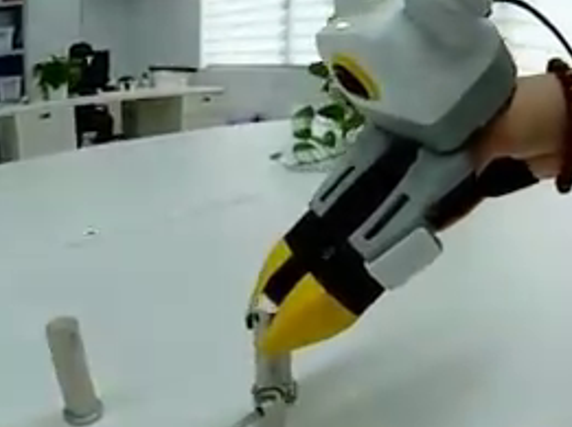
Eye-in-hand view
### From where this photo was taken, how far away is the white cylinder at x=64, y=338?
~23.1 cm.

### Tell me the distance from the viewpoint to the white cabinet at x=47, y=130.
~271.6 cm.

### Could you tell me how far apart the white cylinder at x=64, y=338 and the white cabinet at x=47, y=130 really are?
~289.0 cm.

